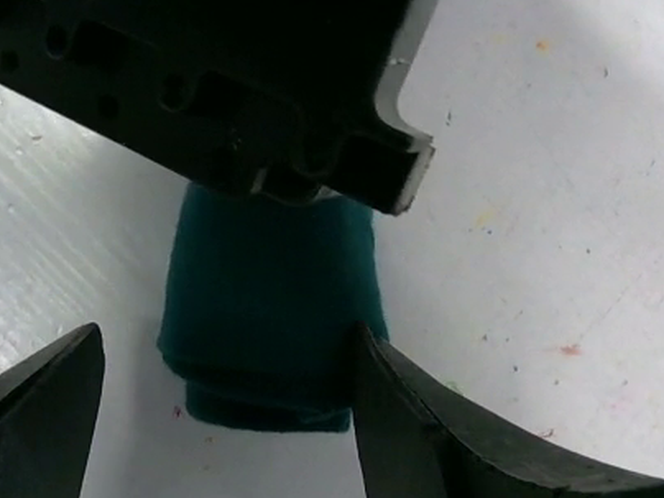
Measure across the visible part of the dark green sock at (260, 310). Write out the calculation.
Actual size: about 5.3 cm
Edges: (166, 303), (384, 320)
Apparent size = sqrt((384 - 166)^2 + (320 - 303)^2) = 219 px
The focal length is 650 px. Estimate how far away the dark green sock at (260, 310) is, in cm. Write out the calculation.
Depth = focal length * actual size / apparent size = 650 * 5.3 / 219 = 15.7 cm
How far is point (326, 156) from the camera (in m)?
0.074
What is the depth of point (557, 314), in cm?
19.2
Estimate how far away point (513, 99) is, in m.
0.195
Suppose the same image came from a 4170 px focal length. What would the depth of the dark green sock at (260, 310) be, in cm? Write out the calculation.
Depth = focal length * actual size / apparent size = 4170 * 5.3 / 219 = 100.9 cm
